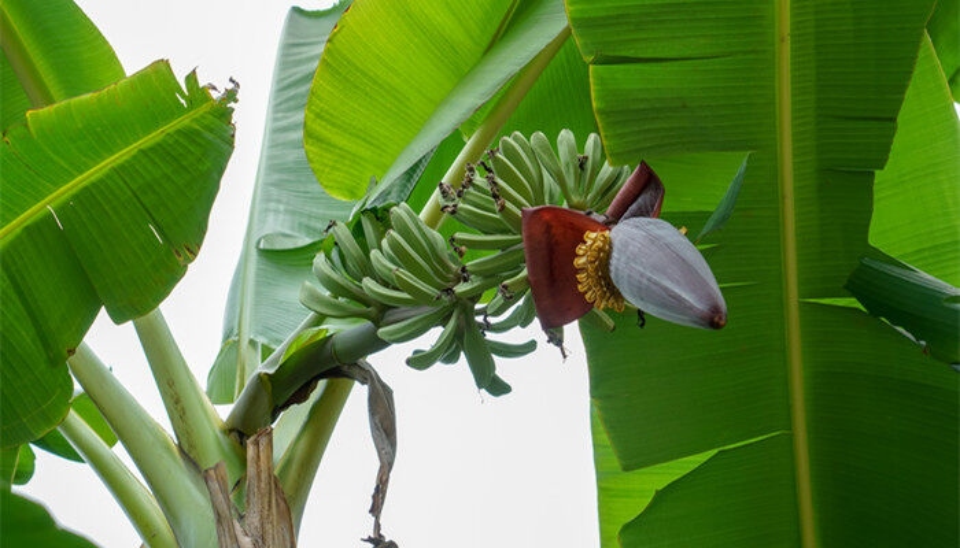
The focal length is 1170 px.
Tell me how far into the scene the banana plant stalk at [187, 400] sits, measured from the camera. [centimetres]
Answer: About 197 cm from the camera.
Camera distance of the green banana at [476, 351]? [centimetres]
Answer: Roughly 177 cm.
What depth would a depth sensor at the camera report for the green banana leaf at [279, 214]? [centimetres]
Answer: Maybe 239 cm.
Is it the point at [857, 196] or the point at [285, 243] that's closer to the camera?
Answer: That's the point at [857, 196].
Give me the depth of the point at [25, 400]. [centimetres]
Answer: 172 cm.
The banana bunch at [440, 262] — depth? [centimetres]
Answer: The banana bunch at [440, 262] sits about 174 cm away.
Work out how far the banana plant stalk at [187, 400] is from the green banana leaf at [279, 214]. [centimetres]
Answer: Estimated: 54 cm.
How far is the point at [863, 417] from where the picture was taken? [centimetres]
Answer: Looks like 179 cm.
